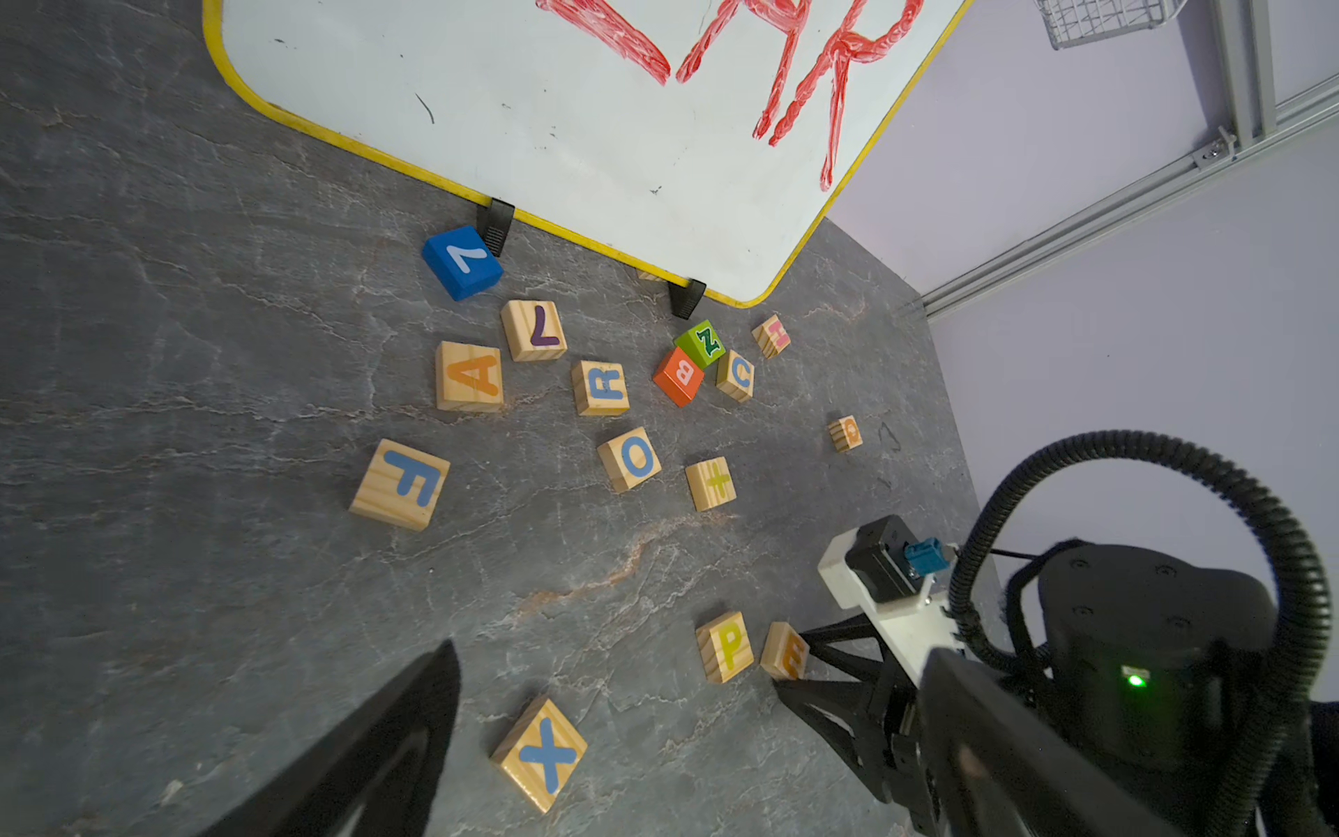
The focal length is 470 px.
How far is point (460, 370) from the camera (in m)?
0.242
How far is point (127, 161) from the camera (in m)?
0.194
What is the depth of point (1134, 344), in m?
0.651
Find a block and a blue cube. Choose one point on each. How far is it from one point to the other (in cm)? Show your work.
Block: pixel (397, 495), depth ≈ 20.7 cm
Blue cube: pixel (457, 257), depth ≈ 26.0 cm
Offset across the image ≈ 11.5 cm
Depth offset = 26.0 - 20.7 = 5.3 cm
Straight-line distance = √(offset across the image² + depth offset²) = √(11.5² + 5.3²) = 12.7 cm
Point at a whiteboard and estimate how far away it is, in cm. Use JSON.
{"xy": [481, 94], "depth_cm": 24.4}
